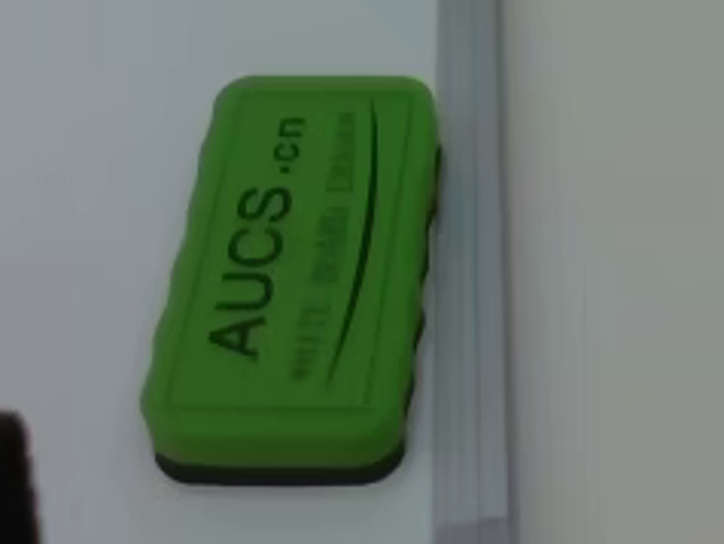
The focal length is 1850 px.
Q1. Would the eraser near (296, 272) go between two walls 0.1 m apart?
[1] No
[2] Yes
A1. [2] Yes

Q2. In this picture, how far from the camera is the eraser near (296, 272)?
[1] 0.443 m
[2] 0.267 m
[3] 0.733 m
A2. [1] 0.443 m

